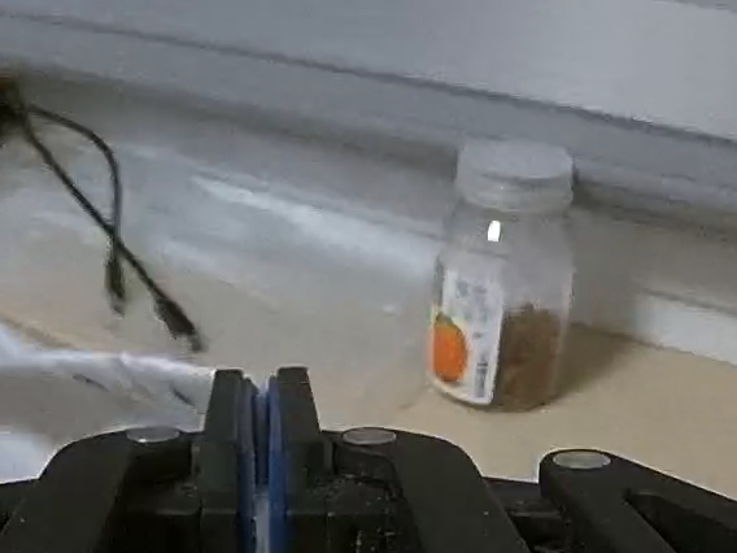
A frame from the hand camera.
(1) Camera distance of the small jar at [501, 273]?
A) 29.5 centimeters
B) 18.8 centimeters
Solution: A)
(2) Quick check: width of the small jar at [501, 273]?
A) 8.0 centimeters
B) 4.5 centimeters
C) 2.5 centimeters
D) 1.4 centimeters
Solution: B)
